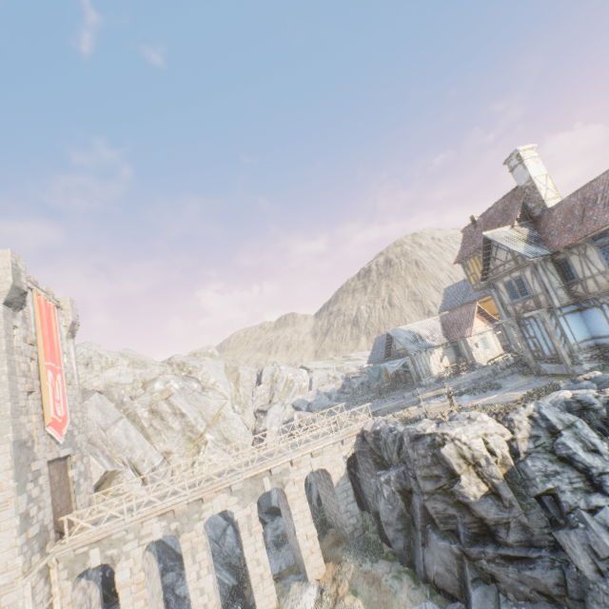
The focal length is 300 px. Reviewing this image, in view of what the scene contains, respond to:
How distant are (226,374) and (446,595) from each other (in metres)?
33.5

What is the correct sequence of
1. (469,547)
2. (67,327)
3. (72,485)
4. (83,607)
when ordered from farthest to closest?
(67,327)
(72,485)
(83,607)
(469,547)

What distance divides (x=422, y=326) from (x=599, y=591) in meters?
26.4

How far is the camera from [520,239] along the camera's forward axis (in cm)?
1966

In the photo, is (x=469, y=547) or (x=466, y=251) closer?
(x=469, y=547)

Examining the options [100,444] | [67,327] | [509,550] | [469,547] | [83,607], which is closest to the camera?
[509,550]

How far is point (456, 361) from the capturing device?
33.1m

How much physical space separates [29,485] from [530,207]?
1291 inches

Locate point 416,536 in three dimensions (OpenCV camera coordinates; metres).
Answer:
(5.61, 11.63, 15.28)

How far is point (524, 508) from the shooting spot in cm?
1169

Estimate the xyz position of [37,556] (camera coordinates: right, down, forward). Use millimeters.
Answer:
(-11779, 11107, 13438)

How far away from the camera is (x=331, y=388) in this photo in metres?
42.0

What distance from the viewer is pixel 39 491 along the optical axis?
47.9ft

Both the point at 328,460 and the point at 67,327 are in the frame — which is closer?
the point at 328,460

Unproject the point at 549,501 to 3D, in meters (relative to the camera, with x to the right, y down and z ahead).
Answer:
(9.05, 7.29, 11.24)

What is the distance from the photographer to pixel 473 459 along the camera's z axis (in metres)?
12.8

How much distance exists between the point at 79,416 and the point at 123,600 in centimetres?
1135

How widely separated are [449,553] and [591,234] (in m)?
16.9

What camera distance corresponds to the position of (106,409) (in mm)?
27109

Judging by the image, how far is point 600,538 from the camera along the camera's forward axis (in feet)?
32.4

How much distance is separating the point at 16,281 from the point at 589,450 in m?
26.8

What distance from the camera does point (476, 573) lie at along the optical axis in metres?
12.5

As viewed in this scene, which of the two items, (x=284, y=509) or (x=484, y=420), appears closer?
(x=484, y=420)
